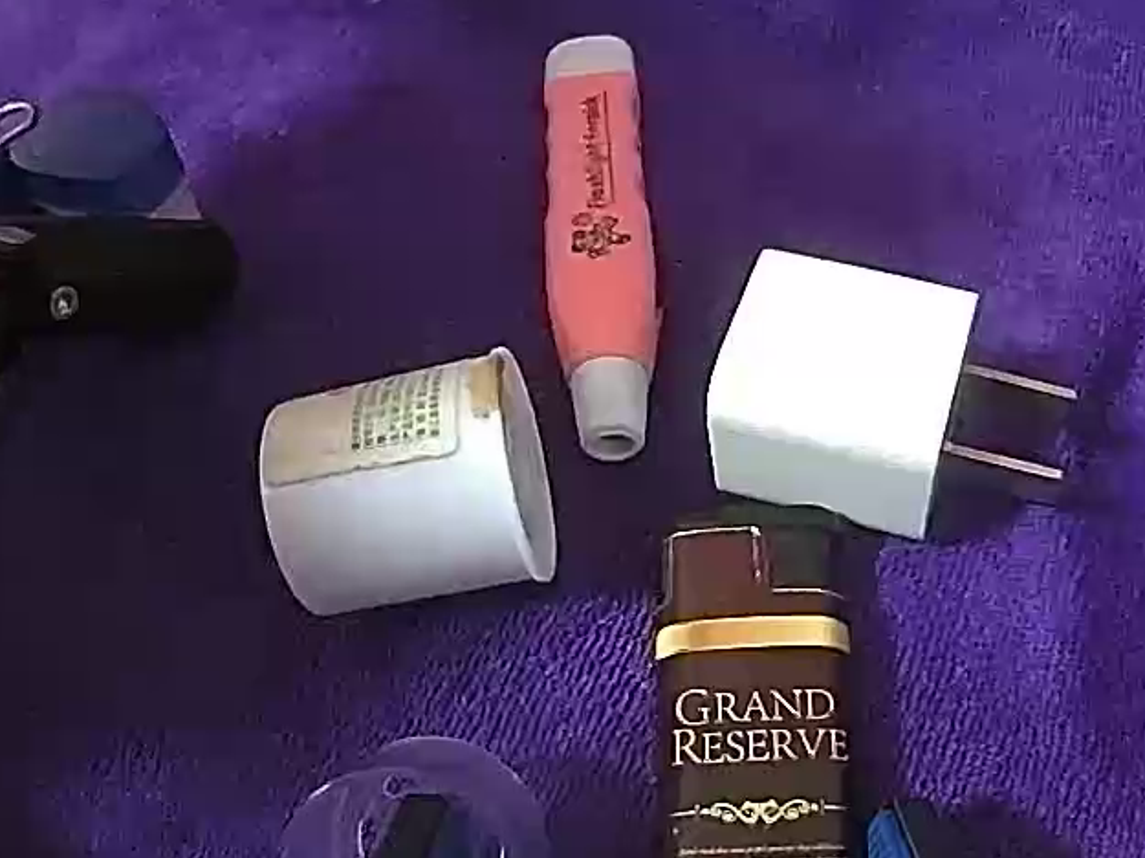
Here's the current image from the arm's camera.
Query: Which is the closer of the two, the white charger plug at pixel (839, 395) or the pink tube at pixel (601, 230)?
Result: Looks like the white charger plug.
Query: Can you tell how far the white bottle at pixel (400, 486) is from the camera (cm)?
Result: Approximately 12.8 centimeters.
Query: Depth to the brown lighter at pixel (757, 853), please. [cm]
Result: That's 11.9 centimeters.
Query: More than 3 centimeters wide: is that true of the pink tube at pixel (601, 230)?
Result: No.
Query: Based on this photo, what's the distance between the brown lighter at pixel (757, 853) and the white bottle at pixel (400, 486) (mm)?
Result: Looks like 58 millimeters.
